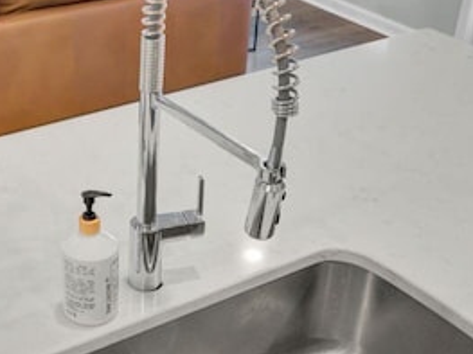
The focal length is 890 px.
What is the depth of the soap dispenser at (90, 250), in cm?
118.5
